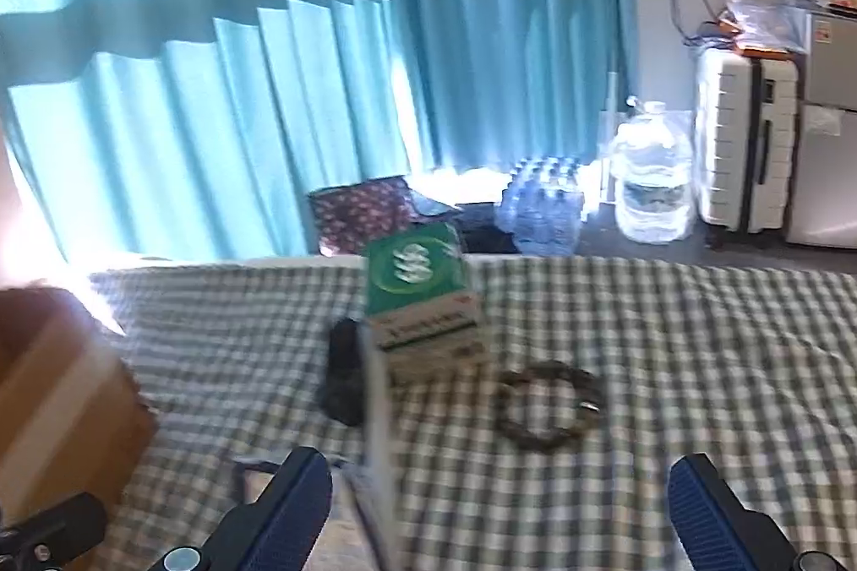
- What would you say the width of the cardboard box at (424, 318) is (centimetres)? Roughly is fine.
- 7 cm.
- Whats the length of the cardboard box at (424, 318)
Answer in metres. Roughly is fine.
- 0.11 m.
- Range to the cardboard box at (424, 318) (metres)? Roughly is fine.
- 0.35 m.
